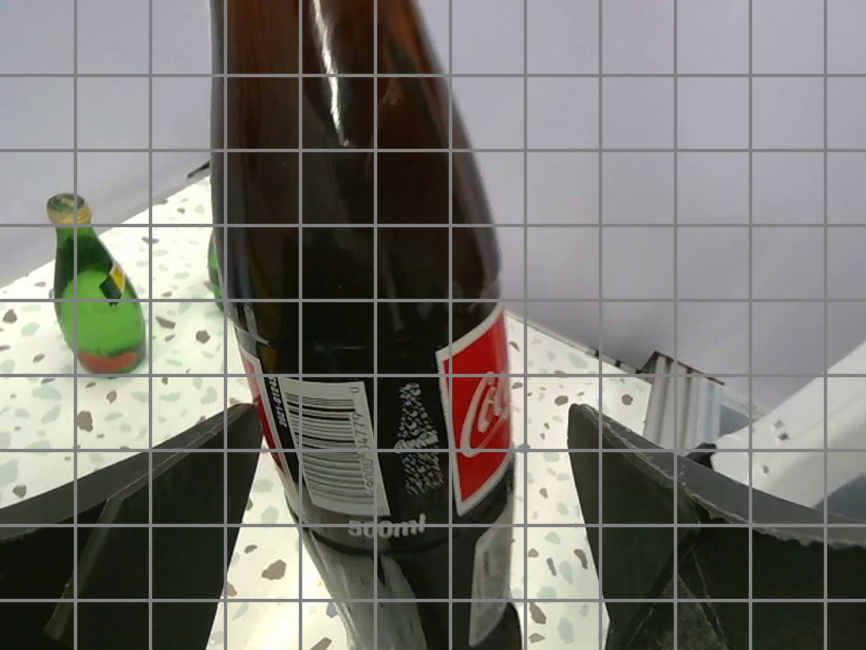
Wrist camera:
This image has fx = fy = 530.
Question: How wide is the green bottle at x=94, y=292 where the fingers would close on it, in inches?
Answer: ~2.4 inches

